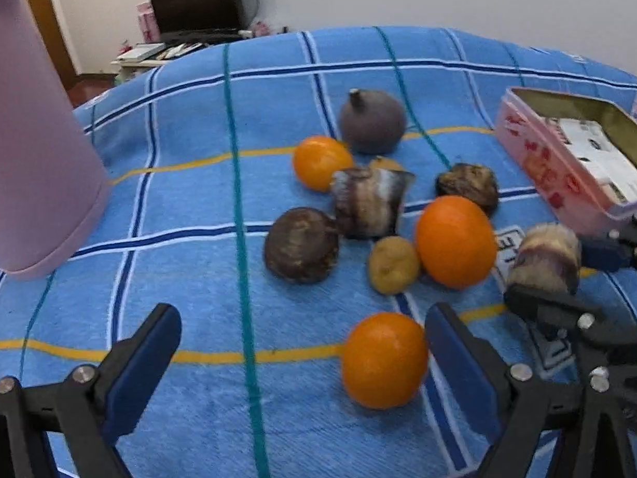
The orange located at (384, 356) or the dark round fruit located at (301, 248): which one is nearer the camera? the orange
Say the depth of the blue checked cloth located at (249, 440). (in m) 0.110 meters
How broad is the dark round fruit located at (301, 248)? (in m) 0.037 meters
